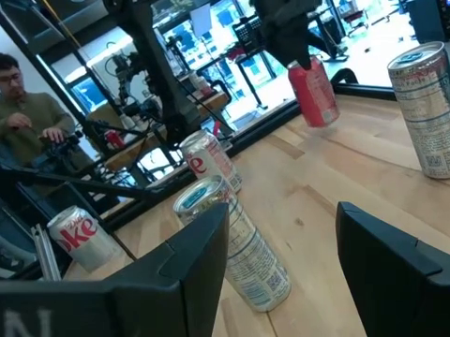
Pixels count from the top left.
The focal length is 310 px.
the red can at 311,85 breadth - 0.06 meters
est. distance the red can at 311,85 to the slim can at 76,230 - 0.46 meters
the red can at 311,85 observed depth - 0.52 meters
